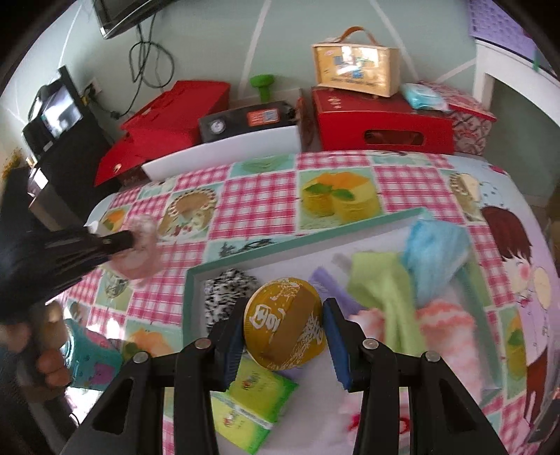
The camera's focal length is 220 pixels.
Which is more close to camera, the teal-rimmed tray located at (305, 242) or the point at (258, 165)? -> The teal-rimmed tray located at (305, 242)
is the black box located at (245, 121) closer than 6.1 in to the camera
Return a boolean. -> False
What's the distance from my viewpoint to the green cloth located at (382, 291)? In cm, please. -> 15.6 cm
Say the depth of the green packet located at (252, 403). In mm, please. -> 129 mm
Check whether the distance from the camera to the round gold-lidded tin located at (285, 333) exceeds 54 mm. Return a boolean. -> True
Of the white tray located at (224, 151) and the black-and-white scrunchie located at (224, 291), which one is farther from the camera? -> The white tray
